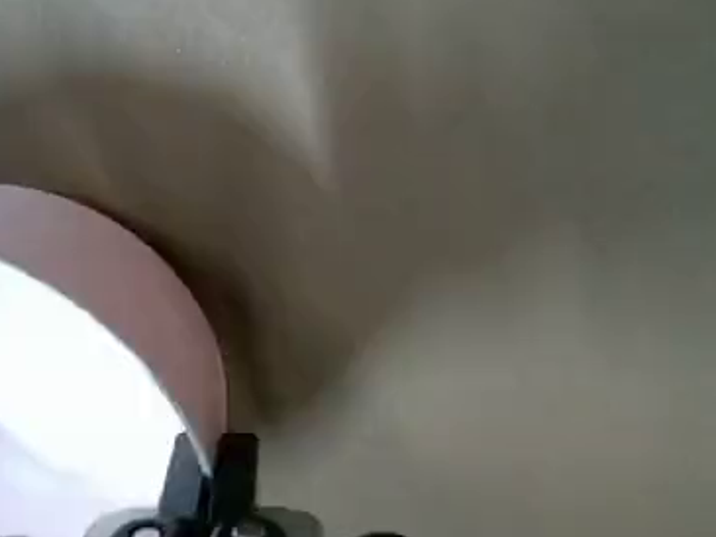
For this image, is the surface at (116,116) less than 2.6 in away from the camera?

No.

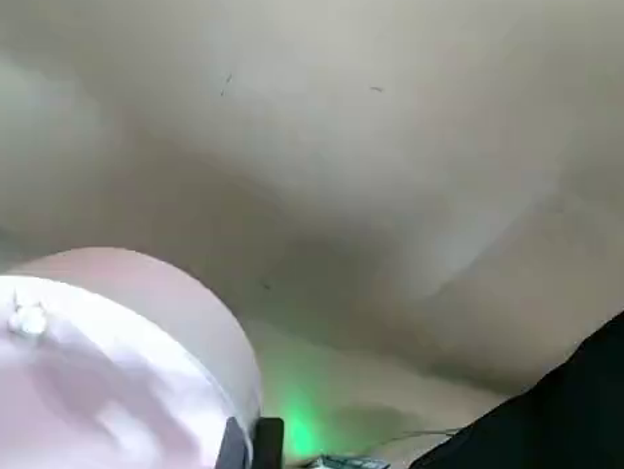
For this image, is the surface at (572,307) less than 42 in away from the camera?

Yes.

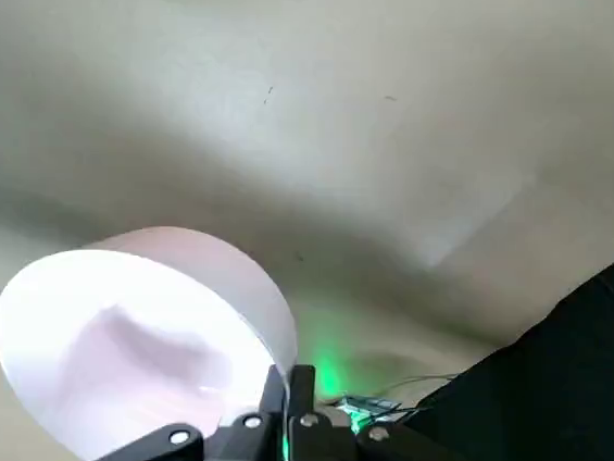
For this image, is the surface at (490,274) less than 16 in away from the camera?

No.

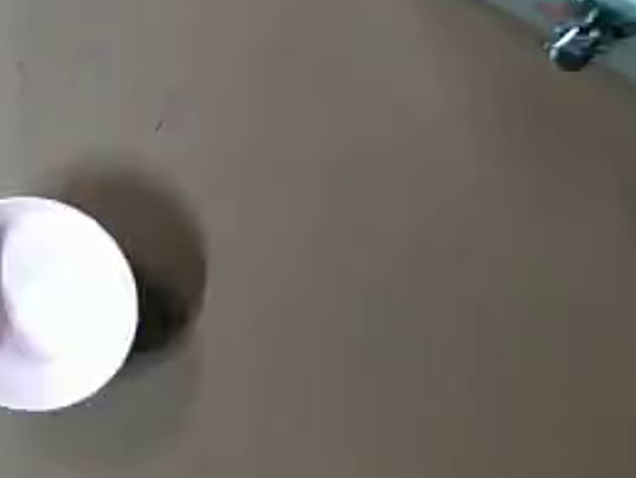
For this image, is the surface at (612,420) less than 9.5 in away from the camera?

No.

